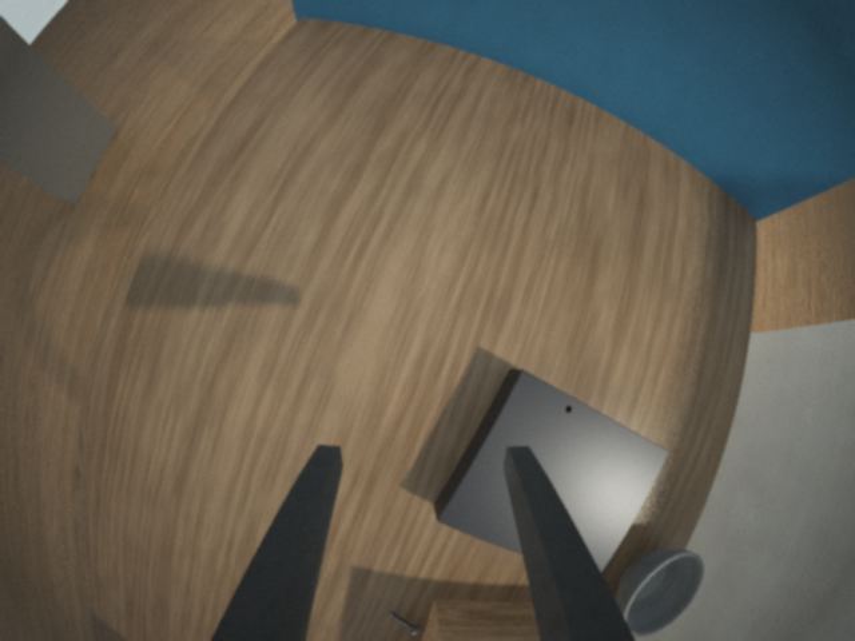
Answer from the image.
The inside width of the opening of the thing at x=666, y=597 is 8.2 cm.
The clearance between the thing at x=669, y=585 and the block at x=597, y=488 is 3.6 cm.
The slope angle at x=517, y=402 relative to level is 0°.
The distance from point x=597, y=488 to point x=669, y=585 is 17.2 cm.
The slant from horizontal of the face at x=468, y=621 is 90°.
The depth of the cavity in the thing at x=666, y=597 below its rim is 3.6 cm.
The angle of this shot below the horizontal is 83°.
